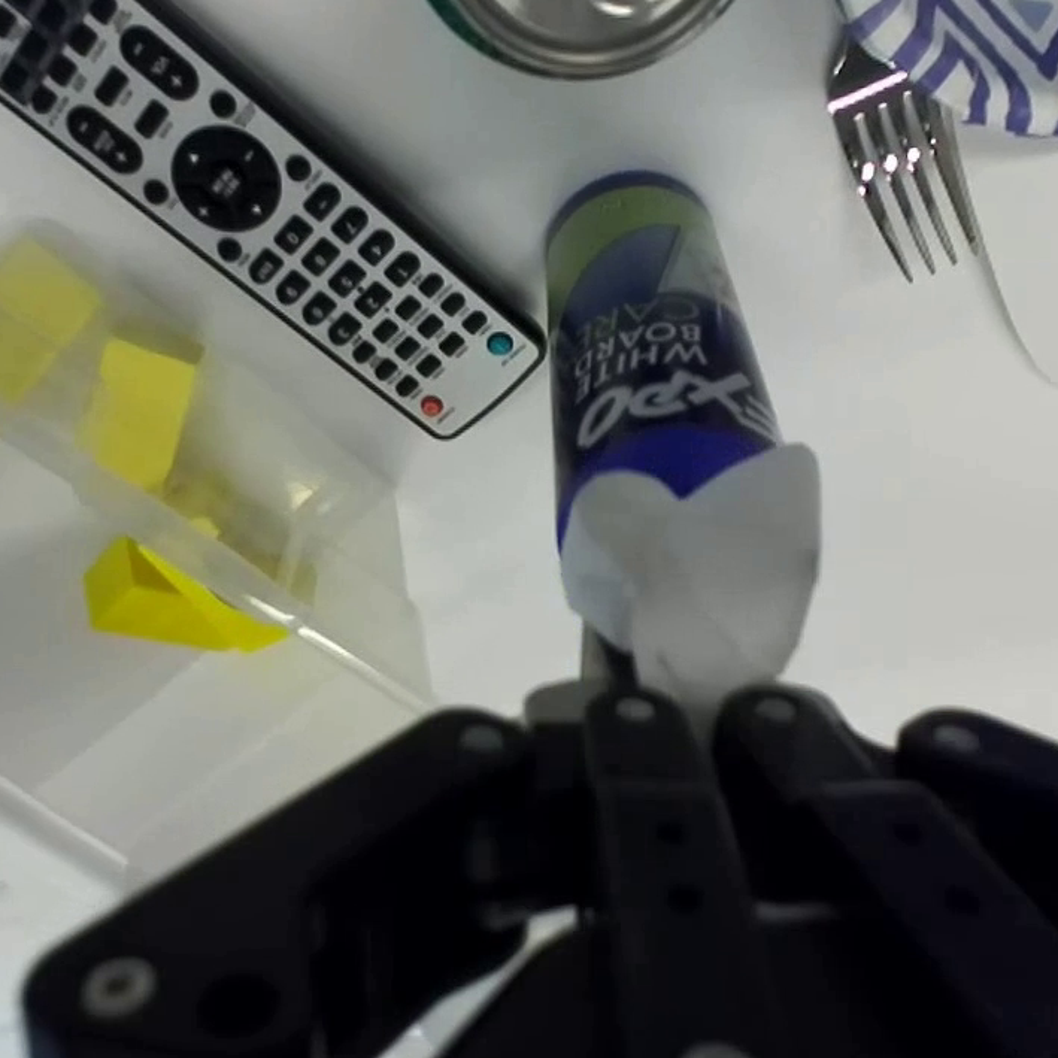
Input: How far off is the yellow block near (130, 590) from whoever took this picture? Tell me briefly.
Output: 387 mm or so.
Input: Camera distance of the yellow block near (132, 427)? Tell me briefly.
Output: Somewhere near 348 mm.
